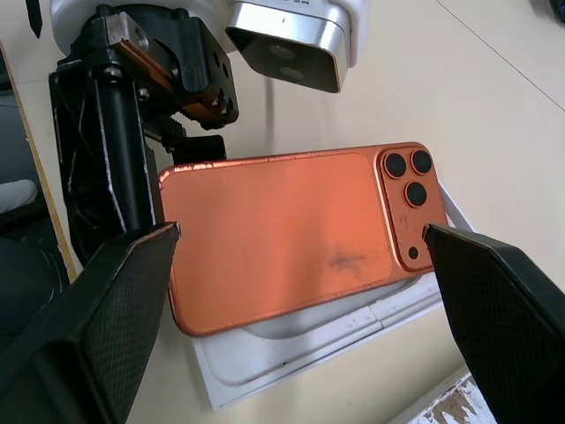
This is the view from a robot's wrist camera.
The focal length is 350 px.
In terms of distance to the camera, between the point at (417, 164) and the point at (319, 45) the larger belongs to the point at (417, 164).
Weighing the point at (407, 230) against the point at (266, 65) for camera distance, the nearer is the point at (266, 65).
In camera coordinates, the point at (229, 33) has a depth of 5.0 inches.
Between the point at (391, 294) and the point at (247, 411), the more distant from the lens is the point at (391, 294).
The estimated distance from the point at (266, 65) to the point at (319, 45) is 1.5 inches.
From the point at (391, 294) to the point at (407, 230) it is 1.8 inches.
